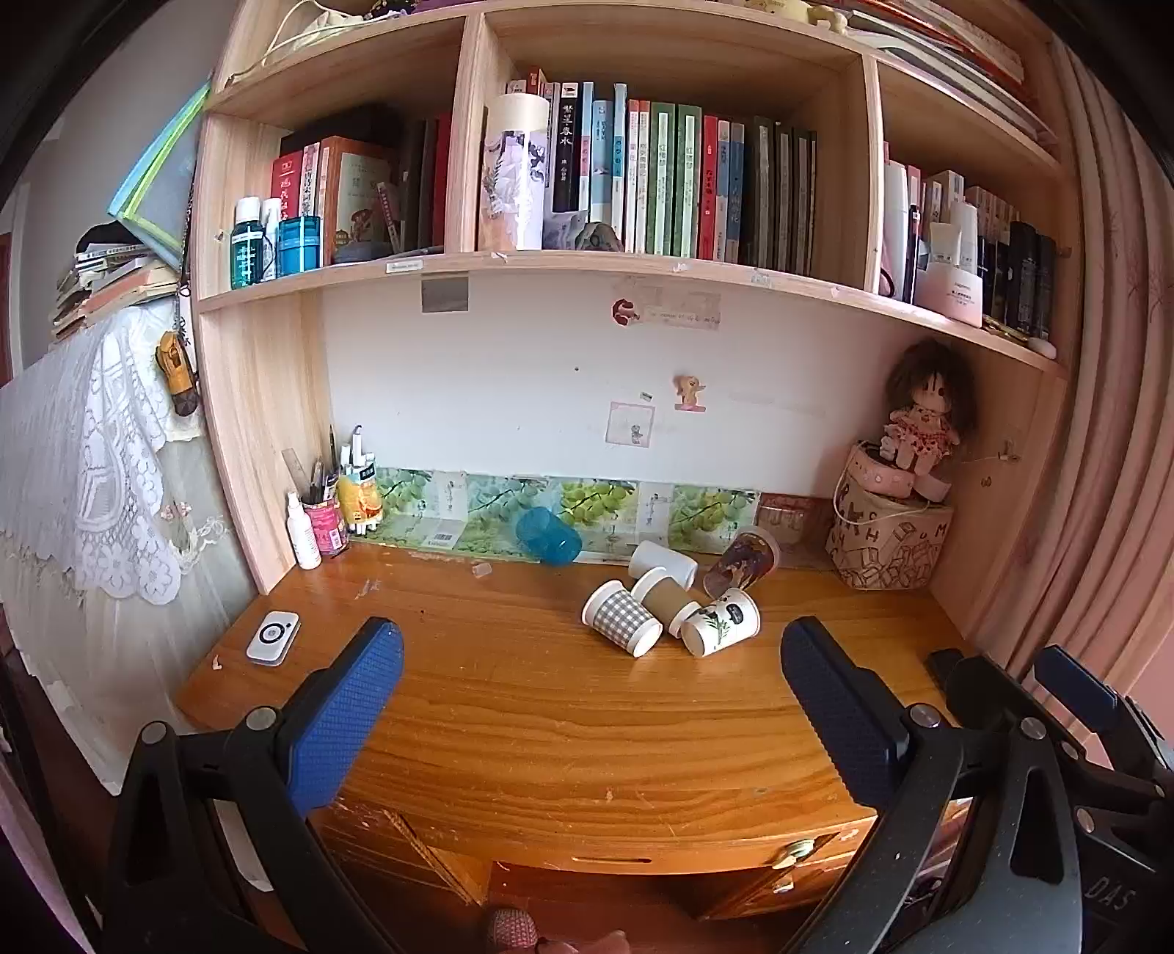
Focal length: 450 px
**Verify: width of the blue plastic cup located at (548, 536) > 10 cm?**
No

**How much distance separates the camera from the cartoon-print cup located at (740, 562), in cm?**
Around 61.9 cm.

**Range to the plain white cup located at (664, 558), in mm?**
Looks like 644 mm.

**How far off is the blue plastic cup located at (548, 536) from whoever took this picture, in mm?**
About 692 mm from the camera.

